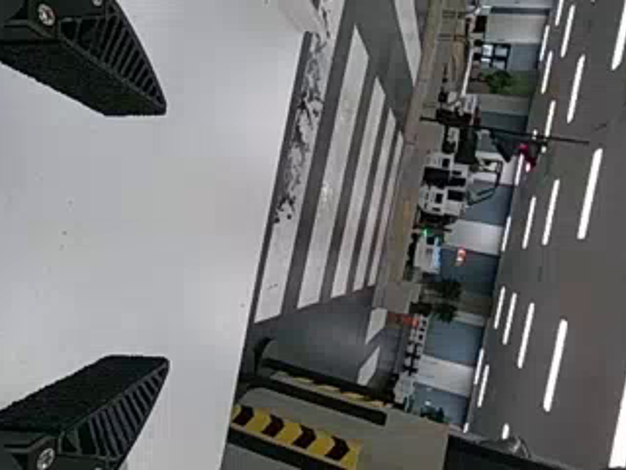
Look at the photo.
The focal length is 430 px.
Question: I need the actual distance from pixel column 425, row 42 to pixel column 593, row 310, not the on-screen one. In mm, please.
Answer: Roughly 4397 millimetres in a straight line.

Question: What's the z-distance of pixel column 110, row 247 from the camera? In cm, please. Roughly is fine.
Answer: Somewhere near 41 centimetres.

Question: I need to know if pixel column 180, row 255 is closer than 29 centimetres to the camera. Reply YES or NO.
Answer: NO

